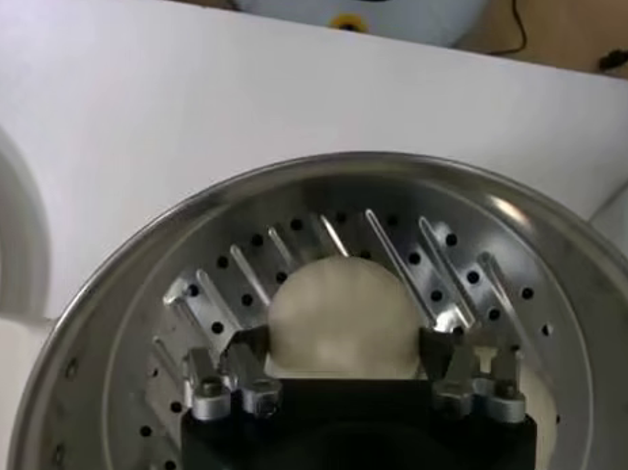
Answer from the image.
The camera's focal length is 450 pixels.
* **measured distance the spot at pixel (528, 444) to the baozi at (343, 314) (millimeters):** 105
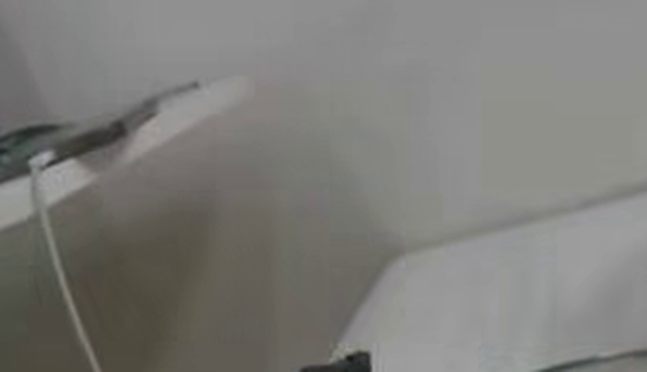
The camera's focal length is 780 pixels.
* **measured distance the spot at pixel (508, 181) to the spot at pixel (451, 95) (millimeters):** 94
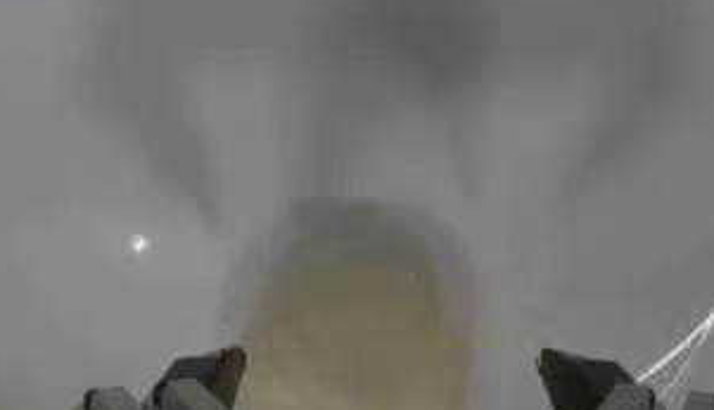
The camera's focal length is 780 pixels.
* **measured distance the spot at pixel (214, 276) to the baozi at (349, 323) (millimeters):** 53
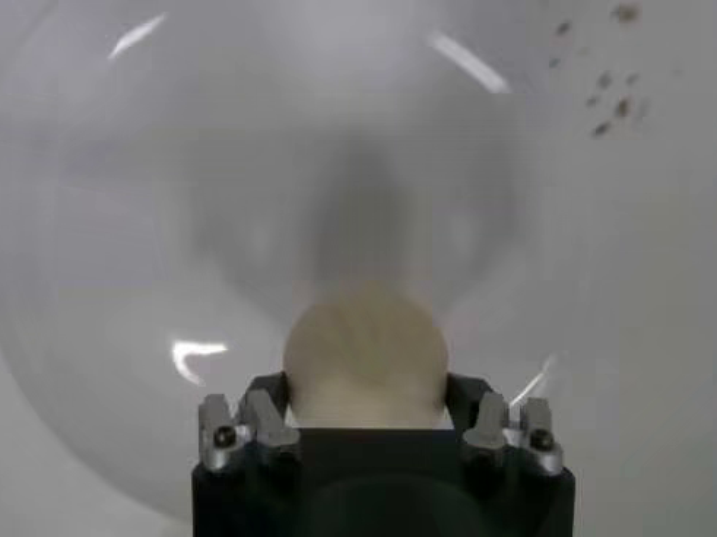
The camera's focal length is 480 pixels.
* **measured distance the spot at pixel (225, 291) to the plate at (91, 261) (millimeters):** 73
